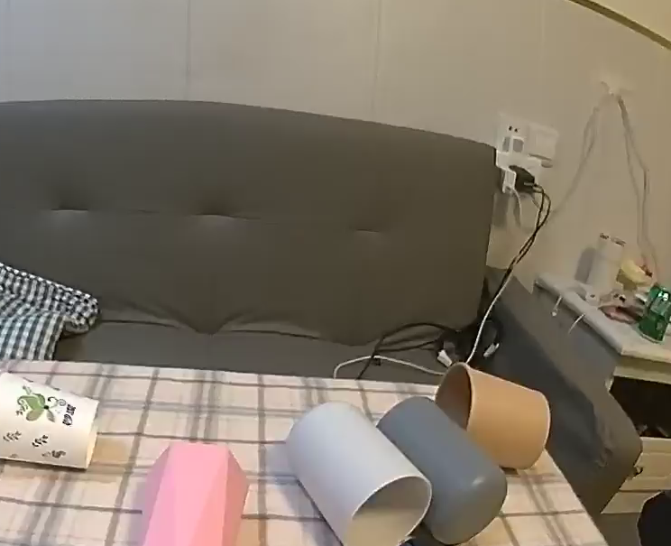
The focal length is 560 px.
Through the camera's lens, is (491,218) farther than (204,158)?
Yes

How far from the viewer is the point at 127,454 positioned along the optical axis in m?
0.397

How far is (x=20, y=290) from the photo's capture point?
0.961 metres

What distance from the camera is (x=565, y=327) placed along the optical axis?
48.41 inches

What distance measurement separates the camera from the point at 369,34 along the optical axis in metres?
1.137

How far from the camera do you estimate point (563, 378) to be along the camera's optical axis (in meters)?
0.898

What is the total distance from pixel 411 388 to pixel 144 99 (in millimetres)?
845

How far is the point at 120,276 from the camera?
1.050 m

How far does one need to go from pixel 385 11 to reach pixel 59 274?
899 millimetres

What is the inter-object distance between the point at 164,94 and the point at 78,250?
1.249ft

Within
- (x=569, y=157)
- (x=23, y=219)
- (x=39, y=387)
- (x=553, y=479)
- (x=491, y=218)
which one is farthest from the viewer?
(x=569, y=157)

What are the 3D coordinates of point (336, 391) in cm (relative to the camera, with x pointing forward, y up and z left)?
(55.9, -11.9, -0.3)

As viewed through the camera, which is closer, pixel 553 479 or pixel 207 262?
pixel 553 479

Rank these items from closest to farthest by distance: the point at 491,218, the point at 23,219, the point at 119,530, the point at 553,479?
the point at 119,530
the point at 553,479
the point at 23,219
the point at 491,218

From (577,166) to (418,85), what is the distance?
1.499ft

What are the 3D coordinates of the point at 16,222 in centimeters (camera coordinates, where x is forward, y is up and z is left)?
(99.6, 12.5, 63.3)

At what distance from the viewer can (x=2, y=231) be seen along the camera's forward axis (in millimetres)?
992

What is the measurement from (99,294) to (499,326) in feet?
2.714

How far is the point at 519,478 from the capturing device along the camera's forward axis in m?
0.476

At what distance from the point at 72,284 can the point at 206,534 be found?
2.936 feet

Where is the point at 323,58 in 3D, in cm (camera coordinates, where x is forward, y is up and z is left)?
(113.7, 46.0, 0.1)

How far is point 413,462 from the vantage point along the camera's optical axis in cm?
38.6

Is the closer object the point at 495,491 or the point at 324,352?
the point at 495,491
